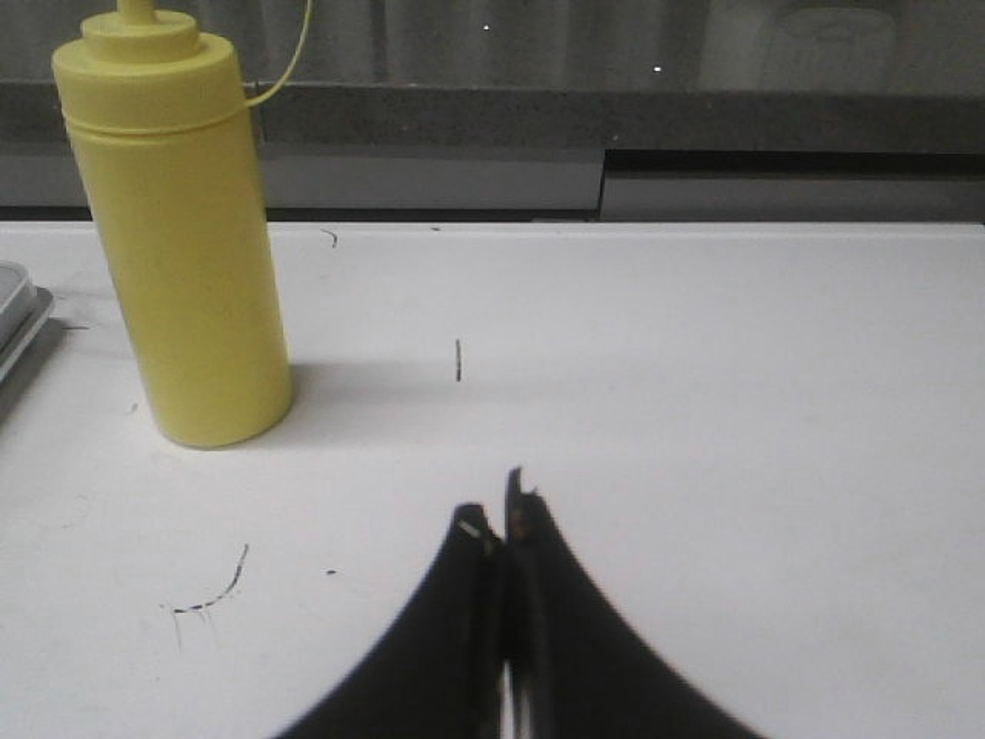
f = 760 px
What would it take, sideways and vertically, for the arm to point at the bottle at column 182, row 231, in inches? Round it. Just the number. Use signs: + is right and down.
(-5, -1)

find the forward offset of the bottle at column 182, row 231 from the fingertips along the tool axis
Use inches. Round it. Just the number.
7

